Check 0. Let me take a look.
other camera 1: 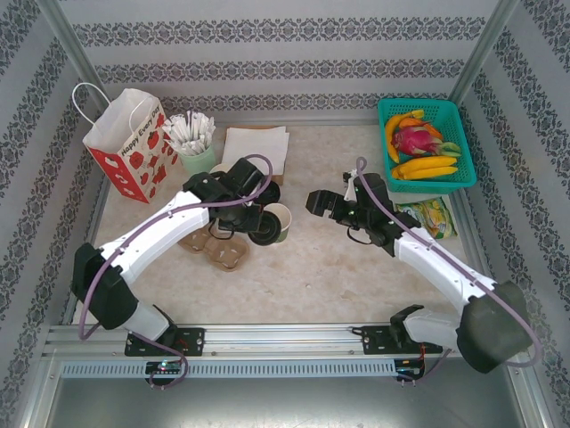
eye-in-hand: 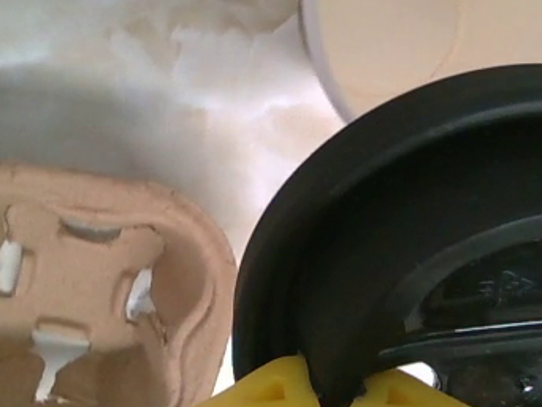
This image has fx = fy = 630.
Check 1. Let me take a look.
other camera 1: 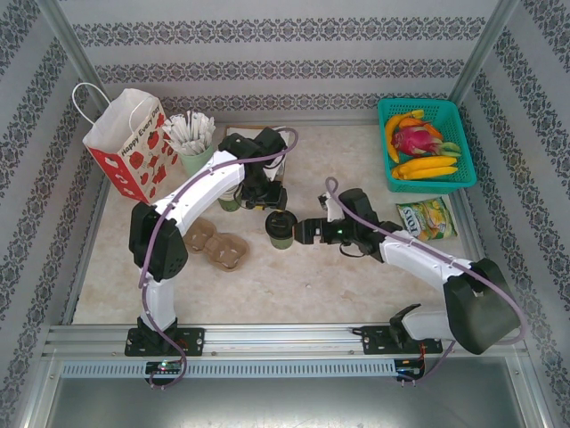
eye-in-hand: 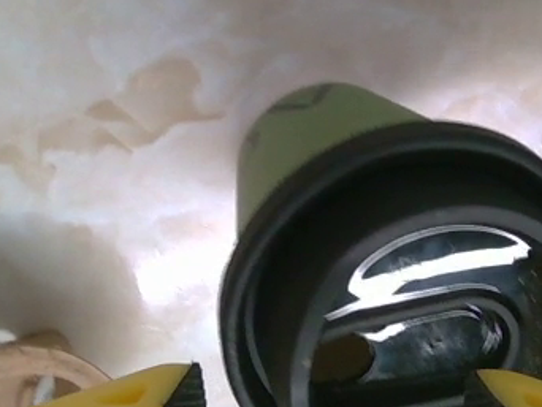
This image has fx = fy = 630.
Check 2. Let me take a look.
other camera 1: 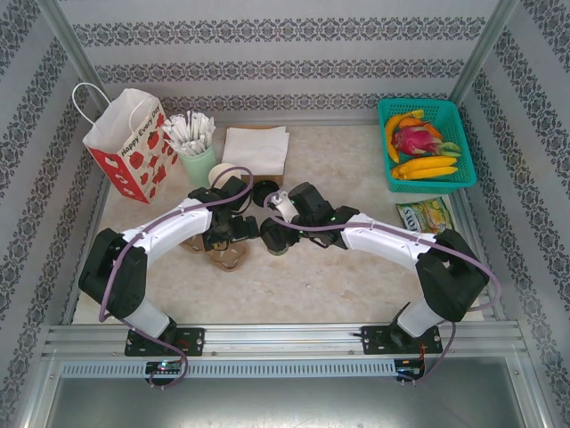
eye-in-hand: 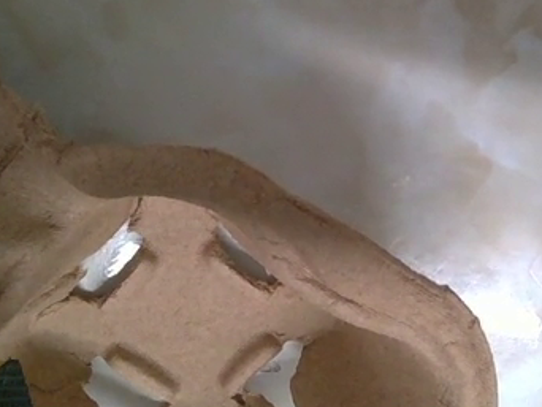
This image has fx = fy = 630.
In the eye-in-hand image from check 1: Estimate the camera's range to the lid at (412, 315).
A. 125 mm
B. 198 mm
A
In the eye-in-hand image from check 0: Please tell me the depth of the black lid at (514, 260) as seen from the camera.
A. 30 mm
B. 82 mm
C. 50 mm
B
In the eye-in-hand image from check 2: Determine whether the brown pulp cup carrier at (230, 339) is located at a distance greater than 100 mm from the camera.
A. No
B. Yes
B
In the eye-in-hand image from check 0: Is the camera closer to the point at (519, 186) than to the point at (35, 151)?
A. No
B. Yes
B
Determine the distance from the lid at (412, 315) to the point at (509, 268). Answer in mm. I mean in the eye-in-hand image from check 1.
22 mm
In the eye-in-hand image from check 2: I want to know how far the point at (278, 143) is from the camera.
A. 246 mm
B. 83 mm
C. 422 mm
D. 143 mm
D
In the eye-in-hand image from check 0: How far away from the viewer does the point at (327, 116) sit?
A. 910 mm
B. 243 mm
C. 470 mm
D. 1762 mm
B
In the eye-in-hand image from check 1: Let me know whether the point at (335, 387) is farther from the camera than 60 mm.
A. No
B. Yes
B
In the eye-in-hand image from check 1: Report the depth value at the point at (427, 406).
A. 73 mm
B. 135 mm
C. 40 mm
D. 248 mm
B
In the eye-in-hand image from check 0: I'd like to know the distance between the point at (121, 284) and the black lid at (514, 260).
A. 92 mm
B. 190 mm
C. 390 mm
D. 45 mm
B
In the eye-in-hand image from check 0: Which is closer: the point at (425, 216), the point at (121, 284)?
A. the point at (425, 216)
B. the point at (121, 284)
A
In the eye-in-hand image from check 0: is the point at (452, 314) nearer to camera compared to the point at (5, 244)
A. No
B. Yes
B
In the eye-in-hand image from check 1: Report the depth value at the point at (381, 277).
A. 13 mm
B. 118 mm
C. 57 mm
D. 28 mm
B
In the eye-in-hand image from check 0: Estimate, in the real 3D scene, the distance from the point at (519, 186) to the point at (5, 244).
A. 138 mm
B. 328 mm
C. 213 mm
C
